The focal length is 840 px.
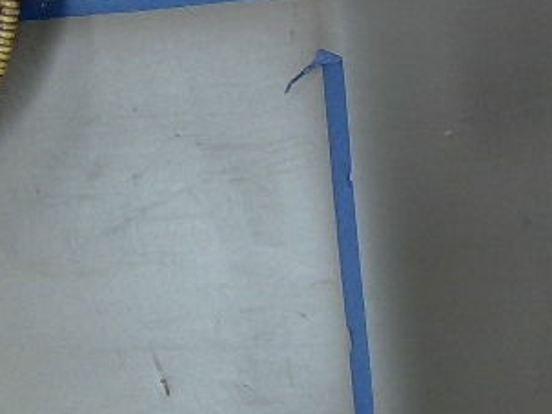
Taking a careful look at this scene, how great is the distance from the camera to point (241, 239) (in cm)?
41.7

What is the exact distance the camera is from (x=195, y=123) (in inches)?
16.04

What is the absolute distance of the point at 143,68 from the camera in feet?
1.328

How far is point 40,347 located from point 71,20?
0.164 metres

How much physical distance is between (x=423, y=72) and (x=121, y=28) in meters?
0.142

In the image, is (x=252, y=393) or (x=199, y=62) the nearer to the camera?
(x=199, y=62)

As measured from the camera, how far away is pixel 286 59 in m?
0.395

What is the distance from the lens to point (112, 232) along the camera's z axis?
42.5cm

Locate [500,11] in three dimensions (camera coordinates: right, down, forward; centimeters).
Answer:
(10.2, -8.9, 37.8)

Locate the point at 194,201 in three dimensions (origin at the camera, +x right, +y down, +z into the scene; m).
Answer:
(-0.039, -0.003, 0.416)

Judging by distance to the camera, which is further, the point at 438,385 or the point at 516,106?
the point at 438,385

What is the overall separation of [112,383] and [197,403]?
0.147ft

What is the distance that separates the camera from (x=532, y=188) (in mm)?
394

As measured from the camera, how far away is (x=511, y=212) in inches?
15.65

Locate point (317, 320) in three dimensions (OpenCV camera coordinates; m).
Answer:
(0.021, 0.056, 0.421)

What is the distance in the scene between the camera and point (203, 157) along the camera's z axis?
41.1 cm

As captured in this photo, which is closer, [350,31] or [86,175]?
[350,31]

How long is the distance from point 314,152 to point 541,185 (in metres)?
0.110

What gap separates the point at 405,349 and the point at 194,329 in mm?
107

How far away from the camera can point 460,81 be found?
38.7cm

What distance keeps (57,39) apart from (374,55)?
5.82 inches
